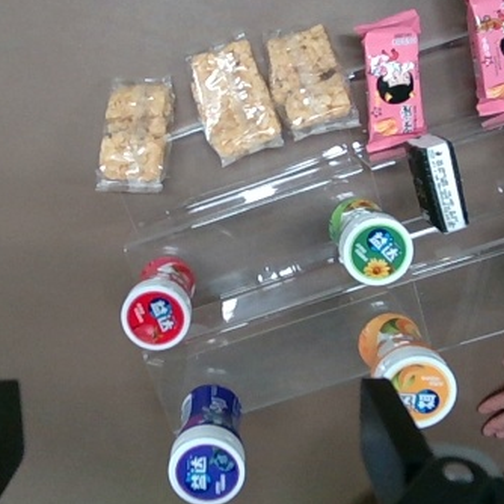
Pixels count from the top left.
so is the green gum at x=373, y=245 left of the tool tip or what
Answer: No
does the blue-lidded bottle at x=207, y=460 fall within 15 centimeters of gripper tips
Answer: No
How far ahead of the fingertips is the green gum at x=373, y=245, measured along the gripper's pointing direction?
Answer: Roughly 29.5 centimeters
